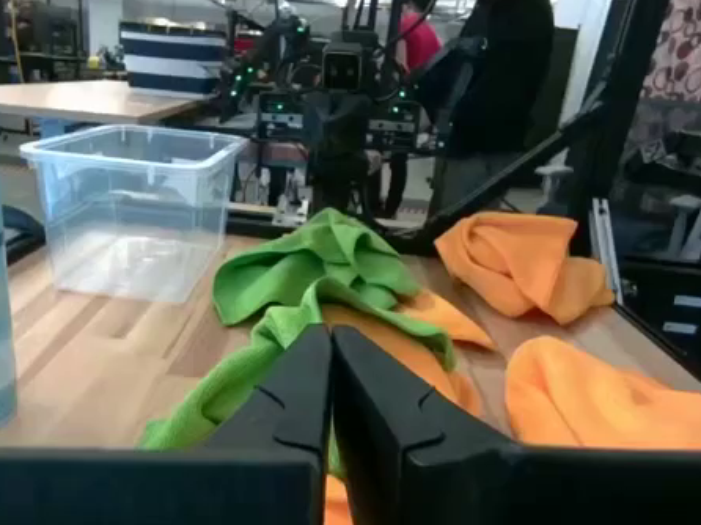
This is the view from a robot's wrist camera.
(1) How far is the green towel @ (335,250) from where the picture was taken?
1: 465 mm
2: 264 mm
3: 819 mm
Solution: 1: 465 mm
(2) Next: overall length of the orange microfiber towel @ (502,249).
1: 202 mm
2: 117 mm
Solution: 1: 202 mm
